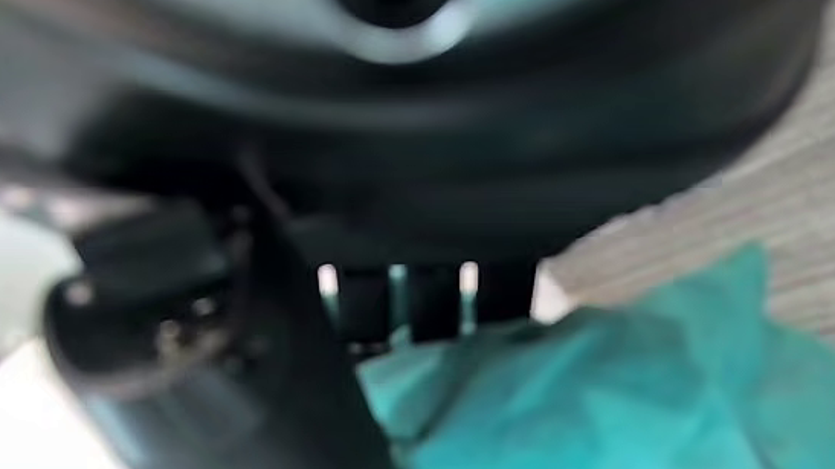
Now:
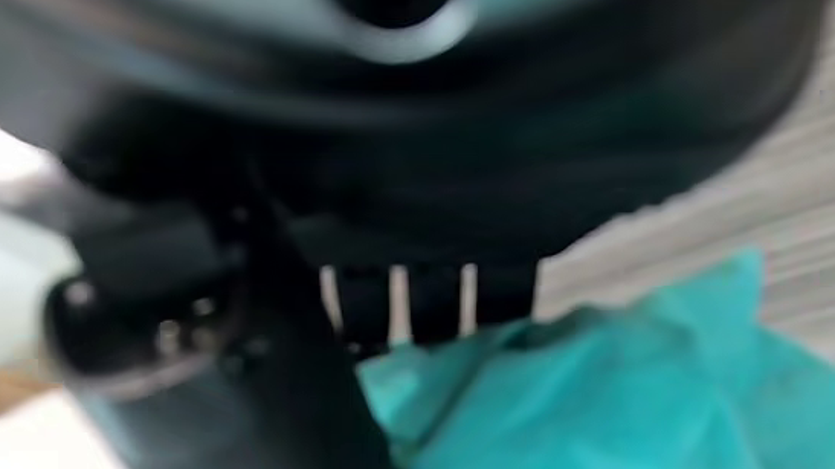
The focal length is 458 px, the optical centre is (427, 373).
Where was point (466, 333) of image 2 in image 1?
moved
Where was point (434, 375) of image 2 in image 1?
moved
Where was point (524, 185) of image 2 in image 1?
on the gripper
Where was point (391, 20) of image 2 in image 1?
on the gripper
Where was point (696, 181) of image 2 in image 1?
on the gripper
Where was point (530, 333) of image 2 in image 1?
on the gripper
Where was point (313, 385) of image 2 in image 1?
on the gripper
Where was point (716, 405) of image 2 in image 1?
moved
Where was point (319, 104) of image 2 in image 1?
on the gripper
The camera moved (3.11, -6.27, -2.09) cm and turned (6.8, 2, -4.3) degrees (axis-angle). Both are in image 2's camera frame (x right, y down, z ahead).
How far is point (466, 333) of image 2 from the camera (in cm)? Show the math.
Match in image 1: it moved, so can't triangulate
Depth ≈ 11.5 cm
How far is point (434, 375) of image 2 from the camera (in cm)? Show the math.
Match in image 1: it moved, so can't triangulate
Depth ≈ 11.2 cm
